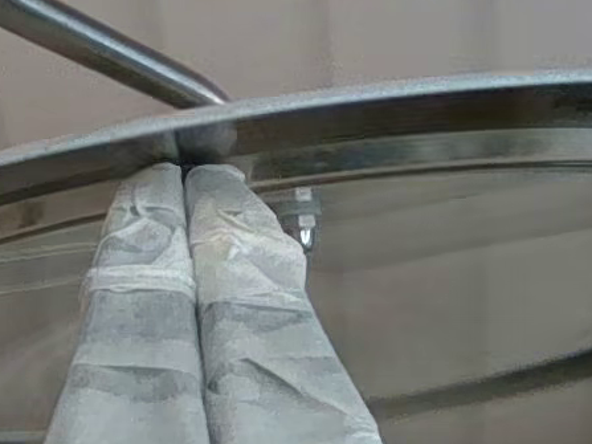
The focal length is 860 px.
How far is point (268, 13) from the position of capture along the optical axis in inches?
14.84

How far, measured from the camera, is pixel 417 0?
0.396 metres

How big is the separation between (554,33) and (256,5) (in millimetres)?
141

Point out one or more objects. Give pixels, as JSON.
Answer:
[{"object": "lid", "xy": [522, 108]}]

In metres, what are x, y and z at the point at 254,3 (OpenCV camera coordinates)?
(-0.019, -0.092, 0.373)

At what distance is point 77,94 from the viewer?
36.1cm

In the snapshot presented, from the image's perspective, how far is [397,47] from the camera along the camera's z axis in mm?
402

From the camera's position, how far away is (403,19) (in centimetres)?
39.8

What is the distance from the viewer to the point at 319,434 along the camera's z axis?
0.285 ft

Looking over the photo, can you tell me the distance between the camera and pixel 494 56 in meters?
0.419

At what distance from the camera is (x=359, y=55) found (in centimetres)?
39.8

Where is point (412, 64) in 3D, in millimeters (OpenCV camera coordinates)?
(49, -70, 409)
